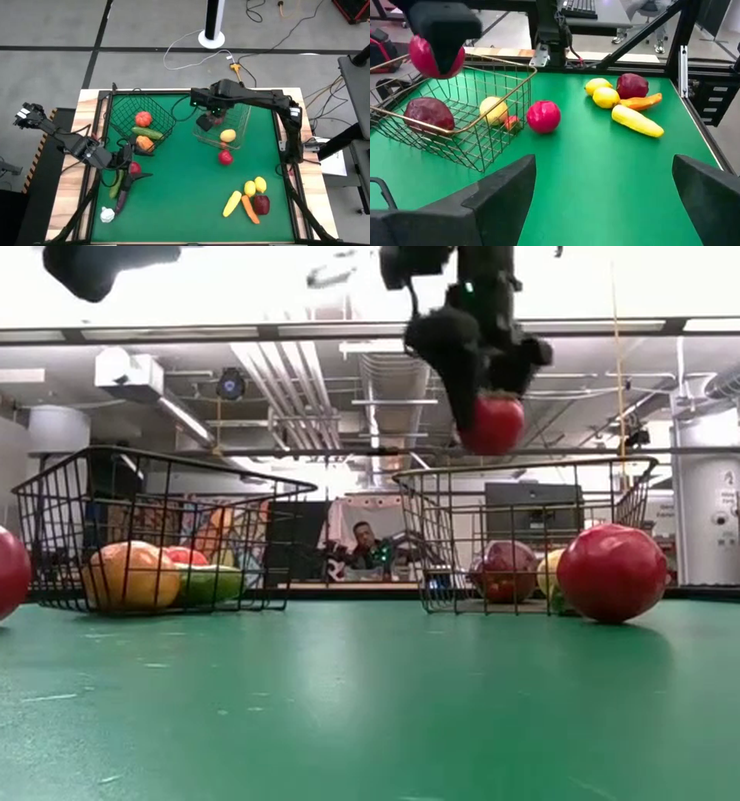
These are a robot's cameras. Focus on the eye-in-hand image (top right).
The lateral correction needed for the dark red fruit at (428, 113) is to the left.
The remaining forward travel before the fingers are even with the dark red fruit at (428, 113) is 30 centimetres.
